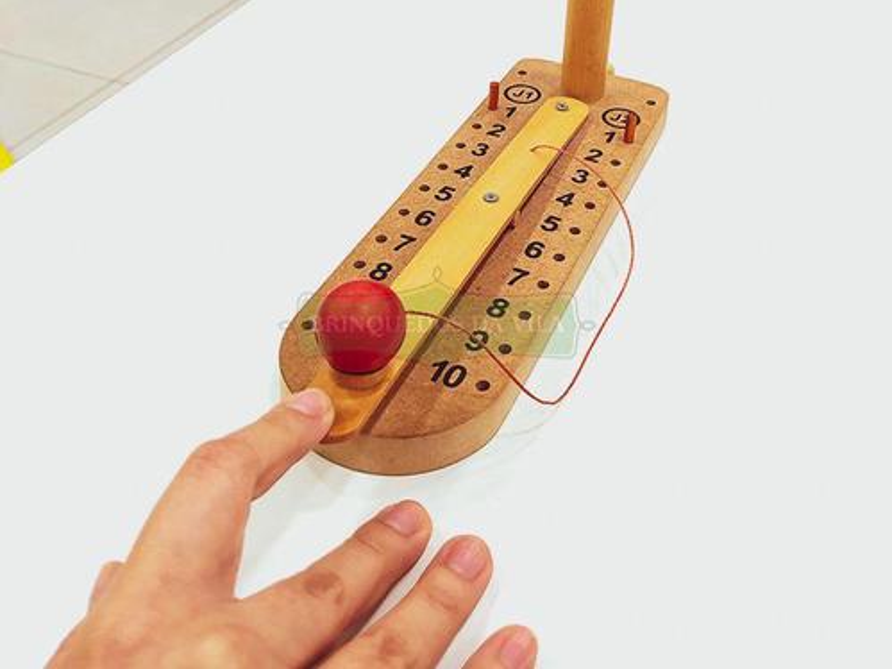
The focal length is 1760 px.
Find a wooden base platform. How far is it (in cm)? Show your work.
Location: (492, 292)
Endpoints: (345, 464), (617, 77)
Apparent span = sqrt((617 - 345)**2 + (464 - 77)**2) = 473 px
True span ~ 22.0 cm
Distance from the camera = focal length * true span / apparent span = 1760 * 22.0 / 473 = 81.9 cm
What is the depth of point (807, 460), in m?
0.782
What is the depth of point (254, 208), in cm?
85.9
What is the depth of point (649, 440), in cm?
78.5
